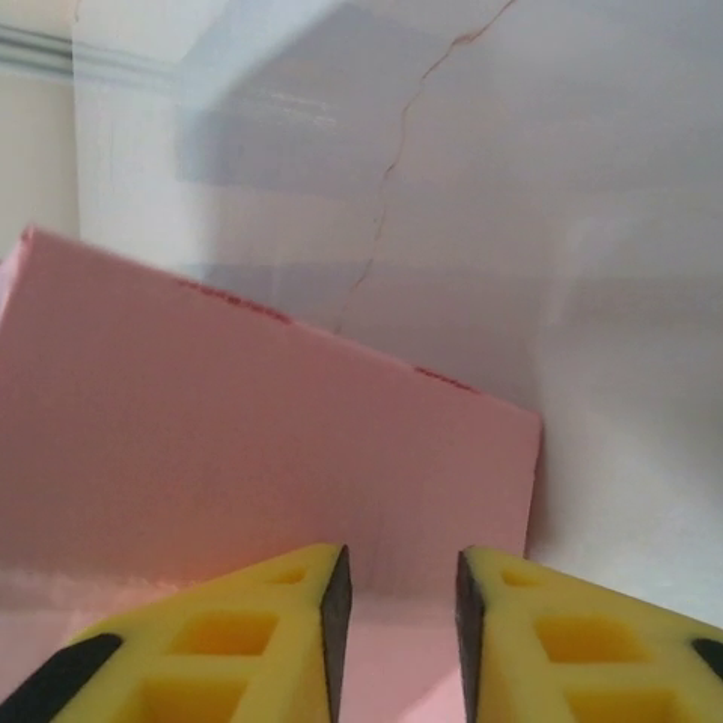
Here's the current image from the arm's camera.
[INFO] lateral correction for the thin crack at (466,38): right
[INFO] forward reach from the gripper tips to the thin crack at (466,38): 9.2 cm
